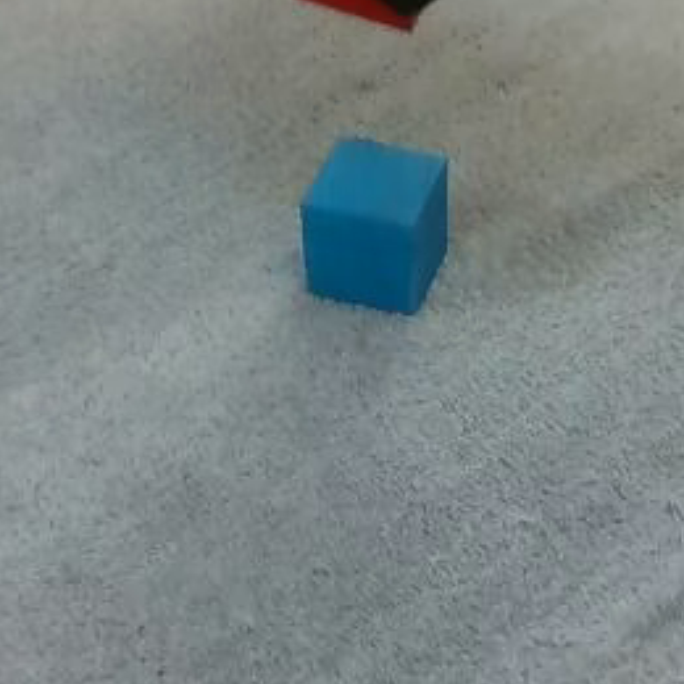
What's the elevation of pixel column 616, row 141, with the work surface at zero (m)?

0.000 metres.

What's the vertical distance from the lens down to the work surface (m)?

0.372 metres.

